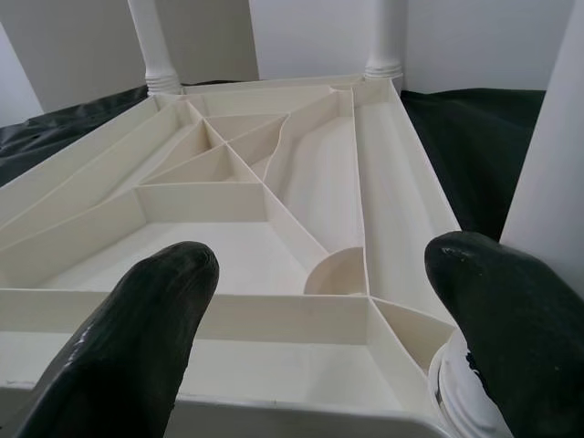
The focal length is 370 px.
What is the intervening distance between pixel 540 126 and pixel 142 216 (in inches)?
8.77

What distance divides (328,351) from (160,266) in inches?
3.63

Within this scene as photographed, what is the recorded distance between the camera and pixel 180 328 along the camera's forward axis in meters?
0.076

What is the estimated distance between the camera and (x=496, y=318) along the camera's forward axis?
2.78 inches

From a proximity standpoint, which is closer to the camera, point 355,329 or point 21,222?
point 355,329

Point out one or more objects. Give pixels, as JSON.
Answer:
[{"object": "ribbed underside", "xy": [273, 229]}]

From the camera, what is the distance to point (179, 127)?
17.63 inches

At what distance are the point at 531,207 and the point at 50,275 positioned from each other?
22.9cm

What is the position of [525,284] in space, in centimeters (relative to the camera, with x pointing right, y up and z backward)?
(4.3, -1.3, -6.8)

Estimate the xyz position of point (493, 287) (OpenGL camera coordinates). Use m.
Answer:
(0.039, -0.015, -0.072)

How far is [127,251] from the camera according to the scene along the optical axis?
216 millimetres

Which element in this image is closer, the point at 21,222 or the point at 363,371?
the point at 363,371

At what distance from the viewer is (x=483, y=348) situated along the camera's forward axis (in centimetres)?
7.5

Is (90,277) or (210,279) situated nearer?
(210,279)

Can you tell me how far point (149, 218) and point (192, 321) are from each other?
0.175 metres

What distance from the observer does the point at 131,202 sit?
0.234 meters

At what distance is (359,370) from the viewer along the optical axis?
0.139 meters

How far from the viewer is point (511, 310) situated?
0.068 meters
